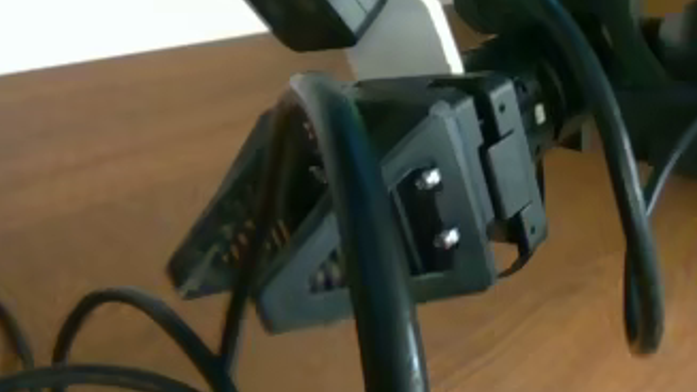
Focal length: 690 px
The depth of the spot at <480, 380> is 548 millimeters.
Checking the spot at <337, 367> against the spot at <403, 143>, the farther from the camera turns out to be the spot at <337, 367>.
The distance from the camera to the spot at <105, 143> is 578 millimeters.
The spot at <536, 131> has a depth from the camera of 261 millimeters.
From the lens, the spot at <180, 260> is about 240 millimeters away.
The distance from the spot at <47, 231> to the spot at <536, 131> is 374 millimeters.
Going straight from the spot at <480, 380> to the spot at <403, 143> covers 395 millimeters.
